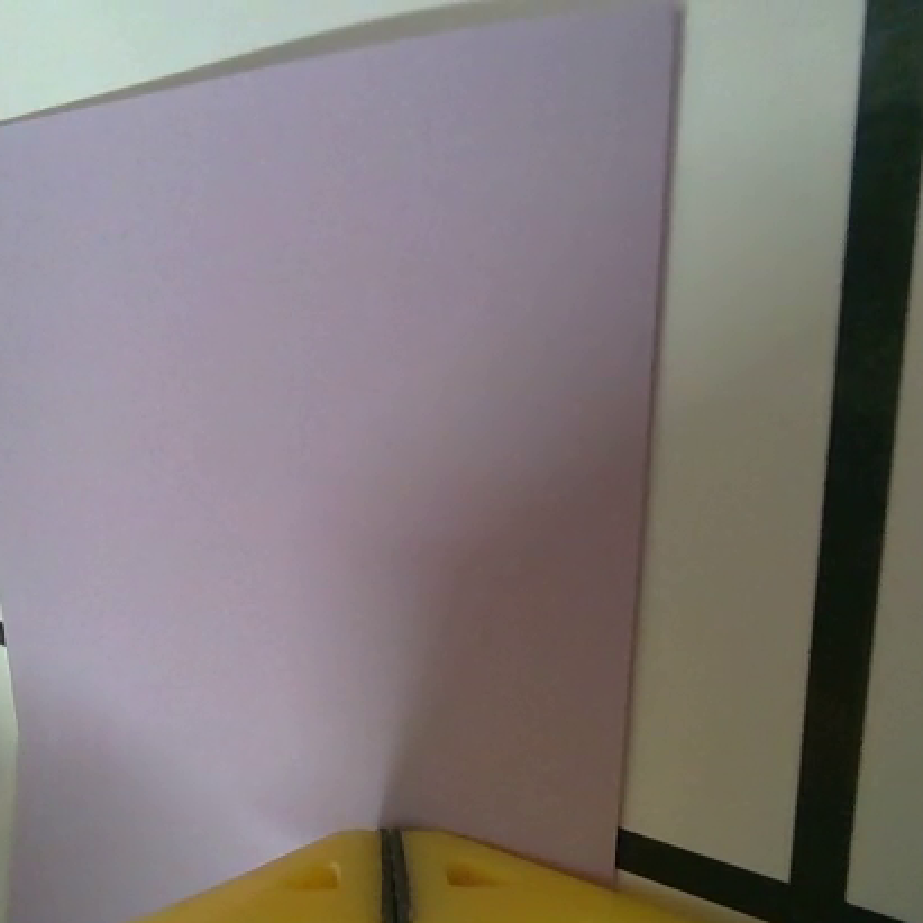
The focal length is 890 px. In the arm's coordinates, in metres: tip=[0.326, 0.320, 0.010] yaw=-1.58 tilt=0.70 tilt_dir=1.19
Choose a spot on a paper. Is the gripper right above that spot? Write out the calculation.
Paper: at (308, 324)
Where the gripper would land: (405, 872)
Gap right in the image: about -0.008 m
Gap up in the image: about 0.056 m
Image right, in the arm's axes = (cos(yaw), sin(yaw)) = (cos(-1.58), sin(-1.58)) = (-0.009, -1.000)
Image up, in the arm's axes = (-sin(yaw), cos(yaw)) = (1.000, -0.009)
Move = gap right * image right + gap up * image up = -0.008 * (-0.009, -1.000) + 0.056 * (1.000, -0.009) = (0.056, 0.007) m
Target = tip + move = (0.326, 0.320) + (0.056, 0.007) = (0.382, 0.327) m
Length of the move = sqrt(0.056^2 + 0.007^2) = 0.056 m
Lined up (within 0.02 m)? 0.056 >= 0.02, so no
